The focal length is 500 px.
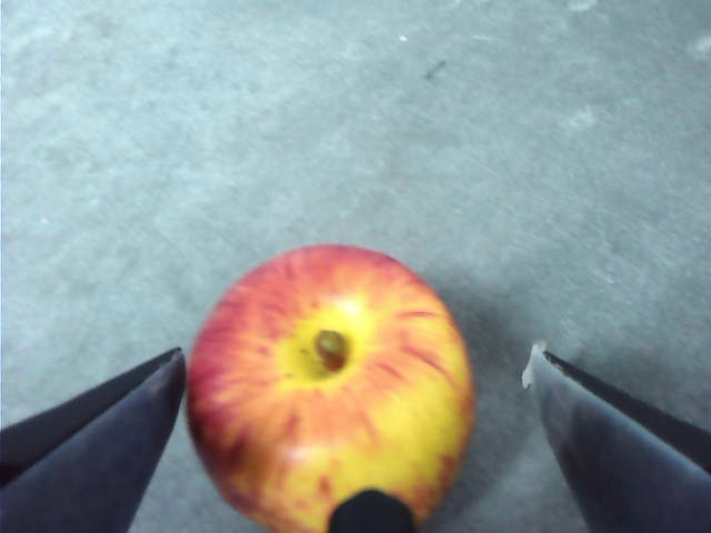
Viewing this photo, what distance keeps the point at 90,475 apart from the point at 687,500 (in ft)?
0.332

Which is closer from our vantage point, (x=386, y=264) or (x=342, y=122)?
(x=386, y=264)

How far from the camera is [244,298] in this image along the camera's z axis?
4.71 inches

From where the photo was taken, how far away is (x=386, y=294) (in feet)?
0.378

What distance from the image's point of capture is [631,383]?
0.154m

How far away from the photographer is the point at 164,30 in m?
0.327

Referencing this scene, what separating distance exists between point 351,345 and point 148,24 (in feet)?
1.050

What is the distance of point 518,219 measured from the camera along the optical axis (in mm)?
194

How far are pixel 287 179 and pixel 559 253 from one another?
12.3 cm

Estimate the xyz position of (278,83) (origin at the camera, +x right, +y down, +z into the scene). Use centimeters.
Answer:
(-4.7, -9.8, 27.2)

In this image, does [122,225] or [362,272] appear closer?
[362,272]

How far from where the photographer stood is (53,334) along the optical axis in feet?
0.695

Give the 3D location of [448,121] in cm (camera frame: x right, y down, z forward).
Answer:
(3.8, -6.6, 23.0)

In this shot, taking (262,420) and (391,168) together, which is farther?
(391,168)

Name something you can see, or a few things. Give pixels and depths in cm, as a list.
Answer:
- apple (333, 383): 10.2 cm

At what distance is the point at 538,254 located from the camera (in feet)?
0.601

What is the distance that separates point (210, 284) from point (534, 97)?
0.542 ft

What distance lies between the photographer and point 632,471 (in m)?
0.094
